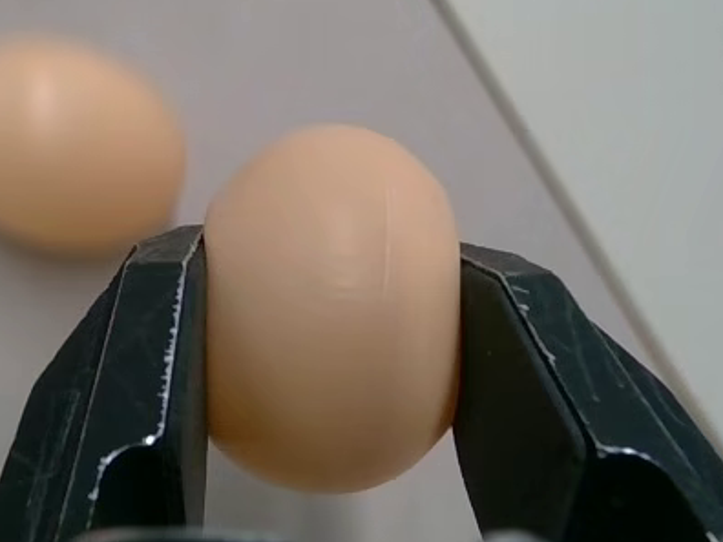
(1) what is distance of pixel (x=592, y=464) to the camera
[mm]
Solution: 65
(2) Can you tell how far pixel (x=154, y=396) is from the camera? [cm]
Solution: 6.2
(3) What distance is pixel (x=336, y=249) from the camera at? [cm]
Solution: 8.1
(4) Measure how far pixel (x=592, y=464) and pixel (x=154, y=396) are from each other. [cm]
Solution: 3.8
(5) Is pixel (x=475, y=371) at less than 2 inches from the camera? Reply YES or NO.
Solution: NO.
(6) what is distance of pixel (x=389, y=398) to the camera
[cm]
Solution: 8.1
